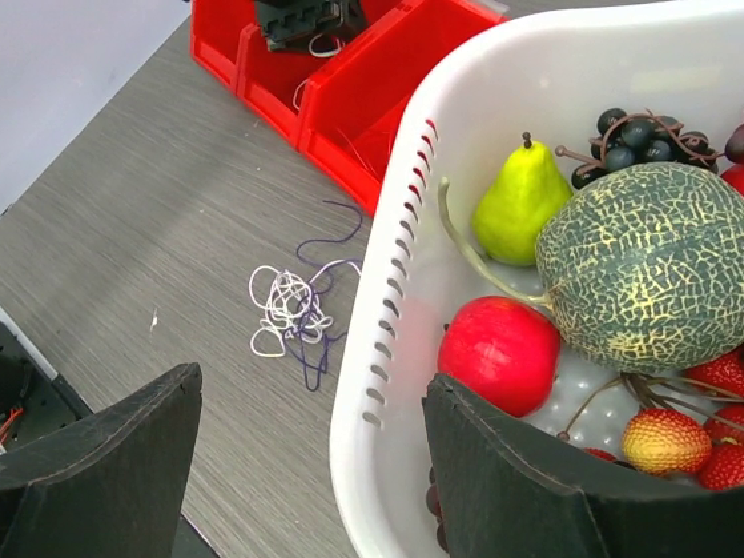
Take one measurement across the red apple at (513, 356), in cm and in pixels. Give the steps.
True size ≈ 6.7 cm
Opposite edges: (452, 319), (552, 380)
Size in the image = √((552 − 452)² + (380 − 319)²) = 117 px
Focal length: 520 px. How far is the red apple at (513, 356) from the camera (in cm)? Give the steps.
Depth = focal length × true size ÷ size in the image = 520 × 6.7 ÷ 117 = 29.8 cm
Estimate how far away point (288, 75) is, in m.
0.556
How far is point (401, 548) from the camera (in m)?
0.218
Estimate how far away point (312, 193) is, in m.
0.500
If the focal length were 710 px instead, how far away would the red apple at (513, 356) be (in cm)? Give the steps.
Depth = focal length × true size ÷ size in the image = 710 × 6.7 ÷ 117 = 40.7 cm
